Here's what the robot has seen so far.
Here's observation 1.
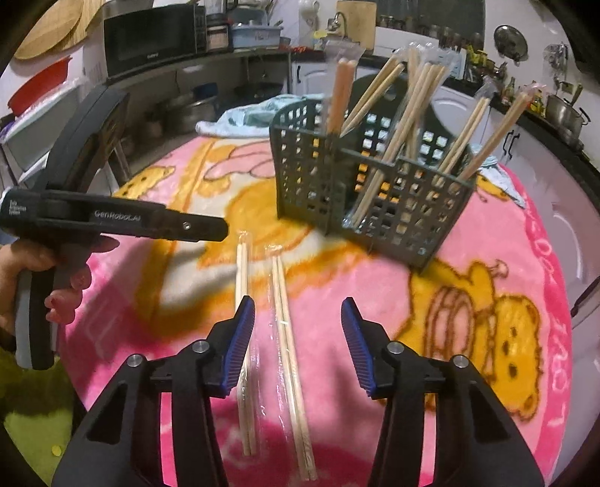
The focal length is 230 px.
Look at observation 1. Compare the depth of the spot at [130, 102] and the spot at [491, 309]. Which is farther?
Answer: the spot at [130, 102]
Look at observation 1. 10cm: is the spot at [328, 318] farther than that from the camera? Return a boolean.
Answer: true
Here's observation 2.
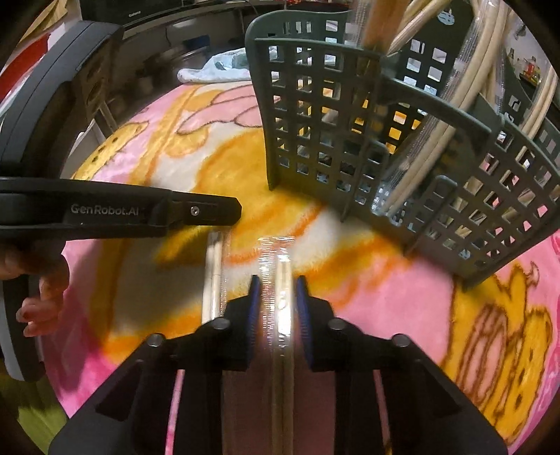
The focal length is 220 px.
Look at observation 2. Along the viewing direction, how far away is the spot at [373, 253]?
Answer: about 12.7cm
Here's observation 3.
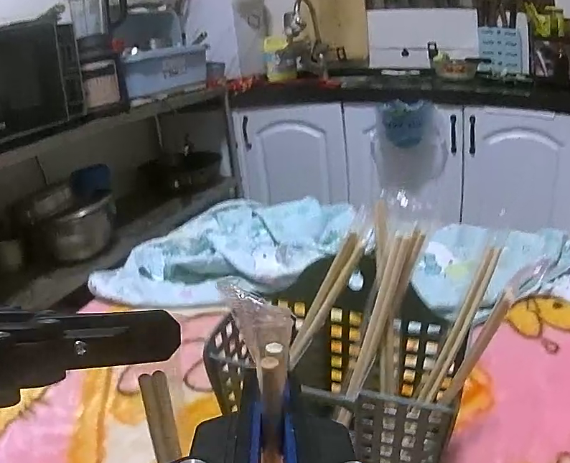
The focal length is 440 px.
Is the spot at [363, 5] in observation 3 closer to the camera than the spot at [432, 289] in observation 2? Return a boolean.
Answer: false
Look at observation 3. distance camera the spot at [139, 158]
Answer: about 170.7cm
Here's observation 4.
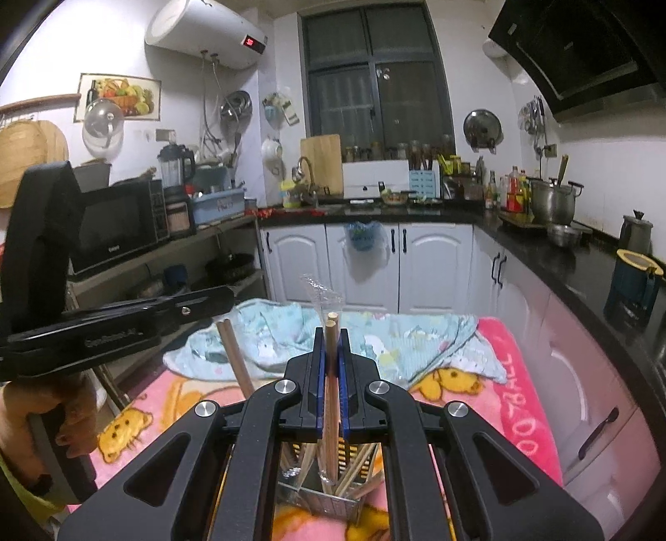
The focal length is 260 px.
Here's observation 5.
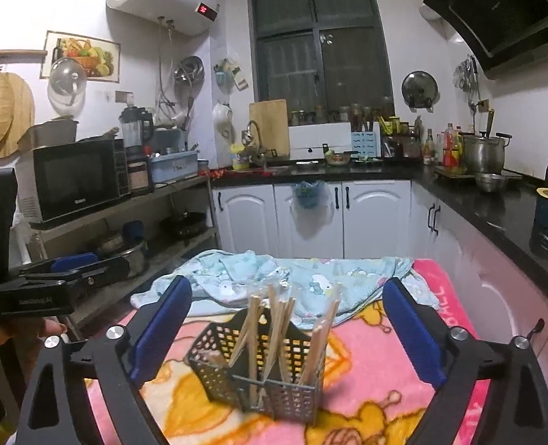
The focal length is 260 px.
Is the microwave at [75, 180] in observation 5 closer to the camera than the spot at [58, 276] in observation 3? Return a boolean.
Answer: true
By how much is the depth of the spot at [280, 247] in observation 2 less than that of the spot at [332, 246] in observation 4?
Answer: 132.7cm
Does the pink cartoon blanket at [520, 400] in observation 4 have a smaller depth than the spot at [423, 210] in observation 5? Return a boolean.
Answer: true
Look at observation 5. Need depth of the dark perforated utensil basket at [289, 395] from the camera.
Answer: about 25.8cm
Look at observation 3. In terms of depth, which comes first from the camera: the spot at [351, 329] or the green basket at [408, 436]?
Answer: the green basket at [408, 436]
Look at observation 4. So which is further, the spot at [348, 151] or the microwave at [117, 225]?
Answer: the spot at [348, 151]
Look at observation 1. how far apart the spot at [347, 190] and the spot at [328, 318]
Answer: about 11.4cm
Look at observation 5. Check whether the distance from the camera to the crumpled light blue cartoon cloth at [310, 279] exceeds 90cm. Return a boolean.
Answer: false
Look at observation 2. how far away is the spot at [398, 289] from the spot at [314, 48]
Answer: about 13.5cm
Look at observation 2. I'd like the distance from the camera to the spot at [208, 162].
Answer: about 18.5cm
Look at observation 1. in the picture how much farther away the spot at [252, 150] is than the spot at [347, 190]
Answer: about 18.6cm
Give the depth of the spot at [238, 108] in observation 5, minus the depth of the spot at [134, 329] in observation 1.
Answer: 183.1cm
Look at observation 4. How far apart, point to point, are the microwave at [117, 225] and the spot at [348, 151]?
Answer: about 164.2cm
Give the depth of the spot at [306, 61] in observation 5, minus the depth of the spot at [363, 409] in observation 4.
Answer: 180.3cm
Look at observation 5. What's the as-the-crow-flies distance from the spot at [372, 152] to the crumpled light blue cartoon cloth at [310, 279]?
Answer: about 147.8cm
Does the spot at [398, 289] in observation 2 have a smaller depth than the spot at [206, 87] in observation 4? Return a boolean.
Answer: true
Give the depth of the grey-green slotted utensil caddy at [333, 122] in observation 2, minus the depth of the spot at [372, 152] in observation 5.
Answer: -166.5cm
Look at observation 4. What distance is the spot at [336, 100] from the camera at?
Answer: about 180.2cm
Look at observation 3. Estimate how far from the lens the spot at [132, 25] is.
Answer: about 134.3cm
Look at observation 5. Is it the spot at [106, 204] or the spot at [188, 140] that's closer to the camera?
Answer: the spot at [106, 204]
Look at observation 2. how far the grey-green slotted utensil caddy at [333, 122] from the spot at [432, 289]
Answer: about 11.8cm
